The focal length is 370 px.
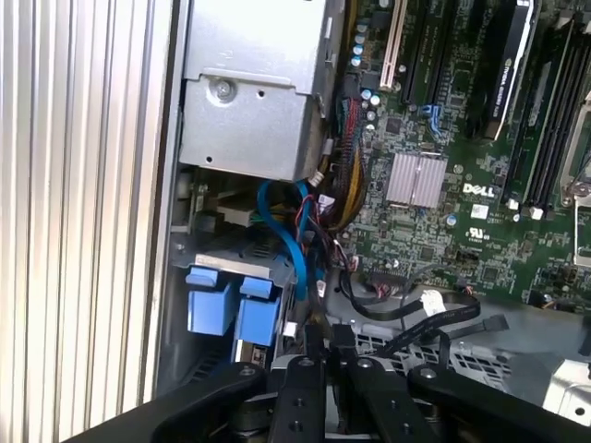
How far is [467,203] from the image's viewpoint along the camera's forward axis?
0.315 m

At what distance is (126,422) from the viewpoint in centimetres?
8.3

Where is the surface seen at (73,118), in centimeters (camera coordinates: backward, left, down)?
(-37.3, 23.0, -11.1)

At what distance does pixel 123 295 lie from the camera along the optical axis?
39.8 cm

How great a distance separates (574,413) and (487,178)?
0.600ft

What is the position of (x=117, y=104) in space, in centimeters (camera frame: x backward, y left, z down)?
(-36.5, 18.0, -12.2)

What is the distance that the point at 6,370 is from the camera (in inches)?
17.29

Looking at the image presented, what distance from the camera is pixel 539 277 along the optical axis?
0.318m

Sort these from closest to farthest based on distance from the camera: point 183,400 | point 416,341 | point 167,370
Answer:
point 183,400
point 167,370
point 416,341

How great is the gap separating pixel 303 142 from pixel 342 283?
0.183 m

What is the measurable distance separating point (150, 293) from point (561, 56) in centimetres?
32.9

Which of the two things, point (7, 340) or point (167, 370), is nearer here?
point (167, 370)

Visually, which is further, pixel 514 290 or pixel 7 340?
pixel 7 340

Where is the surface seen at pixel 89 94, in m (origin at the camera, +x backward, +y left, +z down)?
(-0.368, 0.211, -0.134)

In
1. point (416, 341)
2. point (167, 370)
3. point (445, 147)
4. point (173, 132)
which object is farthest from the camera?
point (416, 341)

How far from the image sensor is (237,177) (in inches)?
10.29

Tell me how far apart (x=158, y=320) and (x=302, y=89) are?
15.1 centimetres

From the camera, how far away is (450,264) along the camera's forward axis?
0.326 metres

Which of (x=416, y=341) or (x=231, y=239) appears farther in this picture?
(x=416, y=341)

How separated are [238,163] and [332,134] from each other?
0.155 metres

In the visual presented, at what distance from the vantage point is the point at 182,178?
0.214m

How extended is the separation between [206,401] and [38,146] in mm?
405

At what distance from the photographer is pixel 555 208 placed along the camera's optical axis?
306mm
